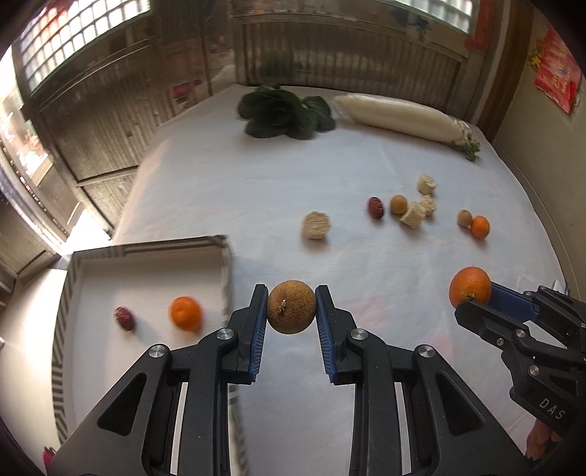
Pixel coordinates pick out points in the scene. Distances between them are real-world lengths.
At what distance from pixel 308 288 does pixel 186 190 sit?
249 mm

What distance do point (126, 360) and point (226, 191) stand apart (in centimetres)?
23.9

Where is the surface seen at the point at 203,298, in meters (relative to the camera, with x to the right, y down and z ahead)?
(-0.084, 0.057, 0.203)

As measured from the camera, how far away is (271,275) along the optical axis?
21.9 cm

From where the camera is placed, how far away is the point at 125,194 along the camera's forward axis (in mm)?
764

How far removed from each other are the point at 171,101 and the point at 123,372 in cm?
63.7

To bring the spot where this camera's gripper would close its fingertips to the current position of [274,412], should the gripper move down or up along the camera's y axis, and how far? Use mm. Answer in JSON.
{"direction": "down", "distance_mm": 111}

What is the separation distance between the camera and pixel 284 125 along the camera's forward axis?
360 millimetres

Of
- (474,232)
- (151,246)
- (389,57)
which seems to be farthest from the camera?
(389,57)

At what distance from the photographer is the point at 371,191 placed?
0.934 ft

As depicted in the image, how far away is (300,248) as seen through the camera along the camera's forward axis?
23.7cm

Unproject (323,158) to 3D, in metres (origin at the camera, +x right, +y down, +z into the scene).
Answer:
(0.049, -0.121, 0.321)

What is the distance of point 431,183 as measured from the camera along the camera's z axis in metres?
0.278

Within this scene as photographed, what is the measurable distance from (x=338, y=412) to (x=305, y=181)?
0.268 metres

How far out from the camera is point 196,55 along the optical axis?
1.242ft

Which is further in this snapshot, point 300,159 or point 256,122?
point 256,122

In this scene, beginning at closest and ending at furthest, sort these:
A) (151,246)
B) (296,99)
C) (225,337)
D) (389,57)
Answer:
(225,337)
(151,246)
(296,99)
(389,57)

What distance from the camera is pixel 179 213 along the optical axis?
0.263 metres

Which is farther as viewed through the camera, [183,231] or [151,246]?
[183,231]

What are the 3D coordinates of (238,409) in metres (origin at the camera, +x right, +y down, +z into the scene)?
(-0.044, 0.145, 0.148)

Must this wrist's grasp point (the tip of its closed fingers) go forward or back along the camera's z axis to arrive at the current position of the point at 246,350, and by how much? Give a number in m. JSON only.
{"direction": "back", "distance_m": 0.058}

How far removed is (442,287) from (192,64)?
2.201 ft

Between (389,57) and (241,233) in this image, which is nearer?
(241,233)

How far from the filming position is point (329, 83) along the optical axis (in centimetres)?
48.1

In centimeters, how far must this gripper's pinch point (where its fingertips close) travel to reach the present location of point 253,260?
10.5

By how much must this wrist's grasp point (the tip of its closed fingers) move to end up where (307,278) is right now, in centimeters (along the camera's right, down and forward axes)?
(1.7, 0.4, 8.8)

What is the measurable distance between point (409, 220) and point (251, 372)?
0.802 ft
